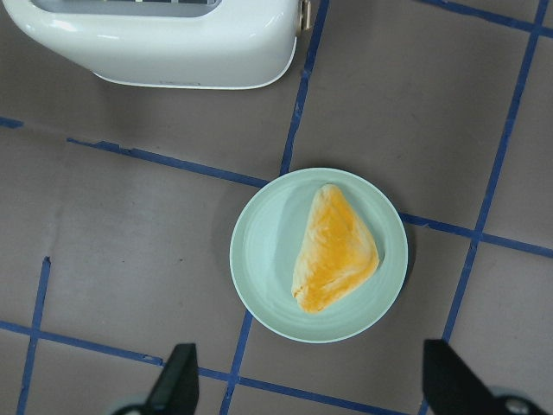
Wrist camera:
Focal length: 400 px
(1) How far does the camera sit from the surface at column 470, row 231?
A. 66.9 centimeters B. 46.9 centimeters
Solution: B
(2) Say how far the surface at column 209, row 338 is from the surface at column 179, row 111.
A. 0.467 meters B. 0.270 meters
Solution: B
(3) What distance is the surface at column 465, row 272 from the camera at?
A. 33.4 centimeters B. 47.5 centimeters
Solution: B
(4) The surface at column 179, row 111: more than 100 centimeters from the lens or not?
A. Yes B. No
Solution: B
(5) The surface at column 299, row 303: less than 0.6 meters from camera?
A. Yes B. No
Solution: A
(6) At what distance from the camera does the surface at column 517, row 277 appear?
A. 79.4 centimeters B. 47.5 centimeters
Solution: B
